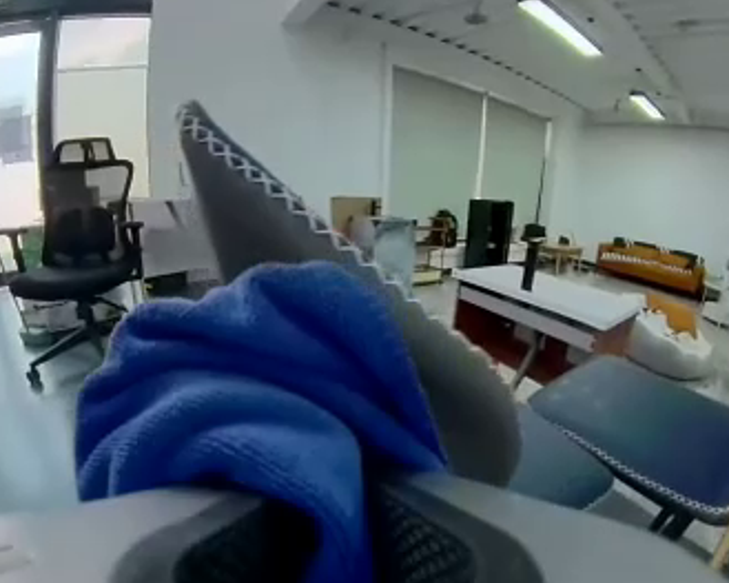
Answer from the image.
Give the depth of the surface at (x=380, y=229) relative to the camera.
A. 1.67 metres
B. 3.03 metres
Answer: B. 3.03 metres
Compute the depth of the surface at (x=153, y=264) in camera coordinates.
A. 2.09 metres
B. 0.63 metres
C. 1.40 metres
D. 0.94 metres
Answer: A. 2.09 metres
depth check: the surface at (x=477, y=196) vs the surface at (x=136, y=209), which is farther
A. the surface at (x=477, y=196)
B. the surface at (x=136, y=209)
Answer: A. the surface at (x=477, y=196)
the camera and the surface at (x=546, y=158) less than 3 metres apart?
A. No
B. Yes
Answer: A. No
